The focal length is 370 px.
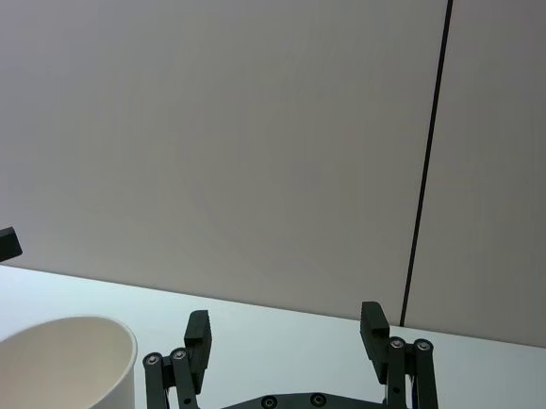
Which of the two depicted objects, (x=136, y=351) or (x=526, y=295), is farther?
(x=526, y=295)

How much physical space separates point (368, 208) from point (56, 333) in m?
0.28

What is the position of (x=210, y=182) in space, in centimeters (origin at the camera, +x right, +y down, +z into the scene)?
(-6.8, -2.4, 40.8)

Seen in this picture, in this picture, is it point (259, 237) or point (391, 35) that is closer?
point (391, 35)

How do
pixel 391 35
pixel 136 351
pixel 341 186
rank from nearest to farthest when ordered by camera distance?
pixel 136 351 < pixel 391 35 < pixel 341 186

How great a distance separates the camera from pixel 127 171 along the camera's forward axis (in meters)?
0.43

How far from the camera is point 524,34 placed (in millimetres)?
294

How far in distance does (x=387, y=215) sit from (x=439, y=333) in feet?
0.47

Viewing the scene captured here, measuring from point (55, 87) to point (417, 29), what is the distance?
383 millimetres

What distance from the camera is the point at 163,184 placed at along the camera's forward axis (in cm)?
42.4

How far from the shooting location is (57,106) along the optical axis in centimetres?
42.5

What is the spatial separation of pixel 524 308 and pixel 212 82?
385 millimetres

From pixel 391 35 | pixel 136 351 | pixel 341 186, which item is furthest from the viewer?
pixel 341 186

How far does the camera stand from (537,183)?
32.6 cm

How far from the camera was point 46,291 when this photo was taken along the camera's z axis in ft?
1.51

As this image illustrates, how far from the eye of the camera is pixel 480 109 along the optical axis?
1.049 feet

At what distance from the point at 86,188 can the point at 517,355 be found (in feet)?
1.67

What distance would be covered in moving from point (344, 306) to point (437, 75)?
255mm

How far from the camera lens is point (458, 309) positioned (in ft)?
1.26

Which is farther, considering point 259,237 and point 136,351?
point 259,237

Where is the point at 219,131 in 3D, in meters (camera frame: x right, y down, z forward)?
(-0.056, -0.076, 0.386)

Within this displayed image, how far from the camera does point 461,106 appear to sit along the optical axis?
1.060 ft

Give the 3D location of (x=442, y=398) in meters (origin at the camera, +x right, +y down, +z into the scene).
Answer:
(0.151, 0.172, 0.324)
